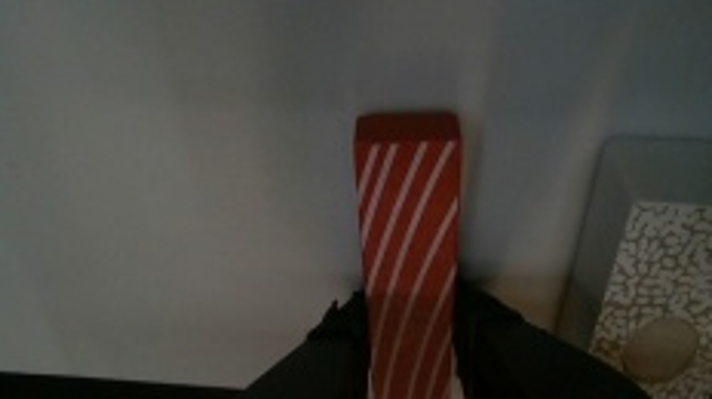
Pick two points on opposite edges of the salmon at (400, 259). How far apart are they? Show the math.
True span ≈ 2.3 cm
Edges: (363, 259), (455, 259)
Span in pixels = 455 − 363 = 92 px
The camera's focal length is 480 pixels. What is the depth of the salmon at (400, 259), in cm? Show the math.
Depth = focal length × true span / span in pixels = 480 × 2.3 / 92 = 12.0 cm
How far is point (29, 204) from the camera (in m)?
0.145
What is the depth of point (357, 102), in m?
0.118
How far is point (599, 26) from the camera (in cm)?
10.4
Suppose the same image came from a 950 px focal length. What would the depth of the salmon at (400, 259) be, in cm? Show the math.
Depth = focal length × true span / span in pixels = 950 × 2.3 / 92 = 23.8 cm
